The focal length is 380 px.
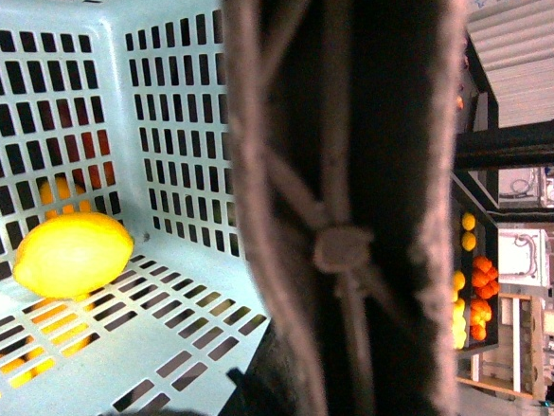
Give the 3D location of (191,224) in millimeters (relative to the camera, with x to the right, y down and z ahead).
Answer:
(-72, 14, 319)

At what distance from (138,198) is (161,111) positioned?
86 millimetres

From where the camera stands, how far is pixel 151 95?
0.983ft

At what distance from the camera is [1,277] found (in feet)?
0.900

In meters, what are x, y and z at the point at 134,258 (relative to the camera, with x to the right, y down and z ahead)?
(-0.123, 0.043, 0.322)

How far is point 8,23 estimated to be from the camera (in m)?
0.244

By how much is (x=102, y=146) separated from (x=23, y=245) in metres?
0.098

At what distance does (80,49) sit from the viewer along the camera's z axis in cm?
28.3

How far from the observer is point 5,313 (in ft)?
0.877

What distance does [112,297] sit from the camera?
0.287 m

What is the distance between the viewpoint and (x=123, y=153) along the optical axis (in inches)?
12.59

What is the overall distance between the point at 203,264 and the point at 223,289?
0.033m

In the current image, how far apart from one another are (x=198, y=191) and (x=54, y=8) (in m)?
0.160

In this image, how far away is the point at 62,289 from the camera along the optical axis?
10.35 inches

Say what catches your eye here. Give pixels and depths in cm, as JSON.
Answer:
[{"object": "lemon", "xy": [75, 255], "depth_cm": 26.0}]
